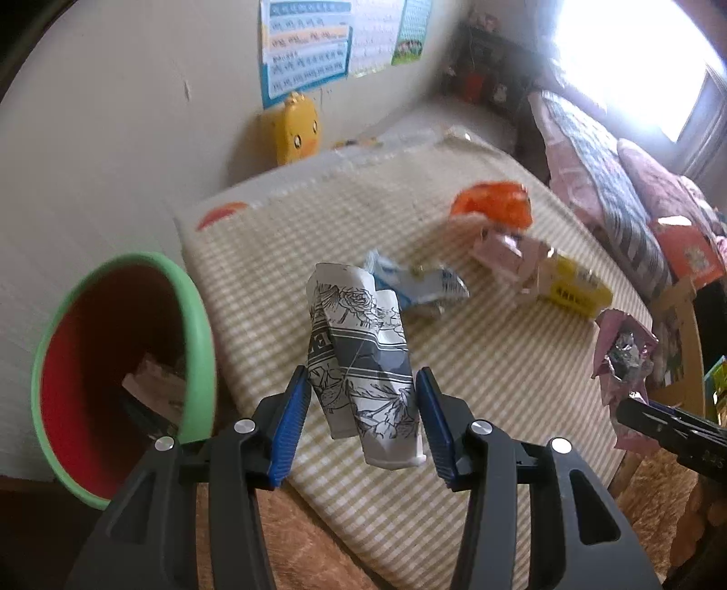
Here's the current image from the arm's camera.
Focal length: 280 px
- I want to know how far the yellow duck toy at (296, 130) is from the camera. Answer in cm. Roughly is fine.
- 55 cm.
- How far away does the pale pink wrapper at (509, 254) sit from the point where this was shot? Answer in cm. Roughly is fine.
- 25 cm.
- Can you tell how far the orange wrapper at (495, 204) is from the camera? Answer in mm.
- 254 mm.
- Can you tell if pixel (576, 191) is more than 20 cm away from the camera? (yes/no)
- Yes.
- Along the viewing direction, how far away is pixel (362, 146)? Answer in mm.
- 358 mm.
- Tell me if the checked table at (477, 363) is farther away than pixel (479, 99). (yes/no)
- No.
